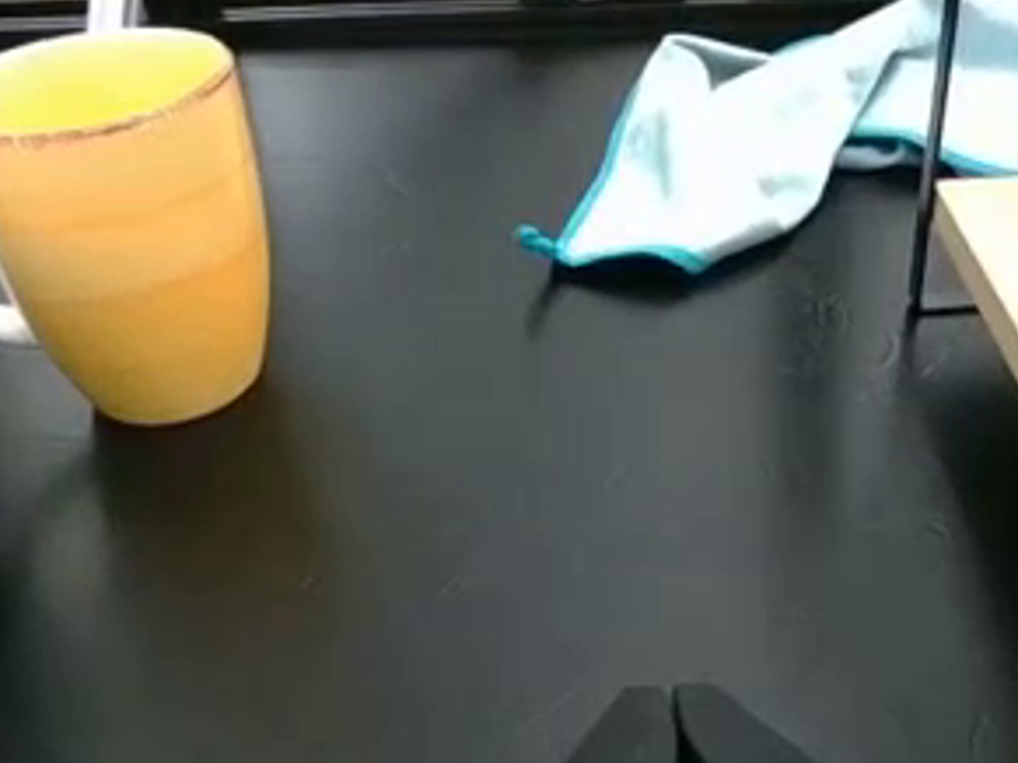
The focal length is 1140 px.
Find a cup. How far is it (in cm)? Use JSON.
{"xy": [96, 162], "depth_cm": 29.9}
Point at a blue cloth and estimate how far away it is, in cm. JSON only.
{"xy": [746, 124], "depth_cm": 47.6}
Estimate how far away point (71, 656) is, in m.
0.295
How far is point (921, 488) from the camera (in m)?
0.321
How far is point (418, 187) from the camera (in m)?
0.499
